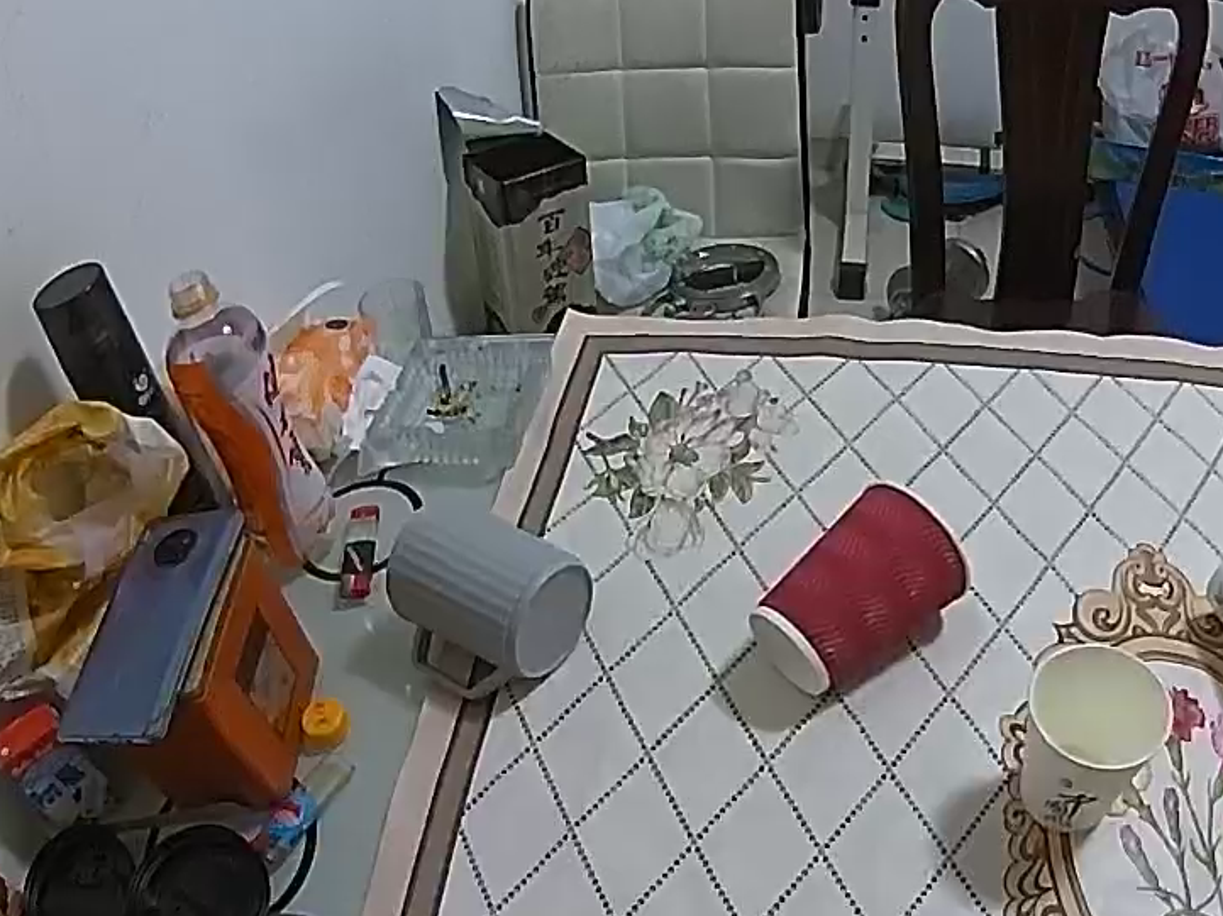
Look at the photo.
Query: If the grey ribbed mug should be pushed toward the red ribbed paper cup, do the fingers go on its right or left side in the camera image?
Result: left
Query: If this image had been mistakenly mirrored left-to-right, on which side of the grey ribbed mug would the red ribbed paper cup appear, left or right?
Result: left
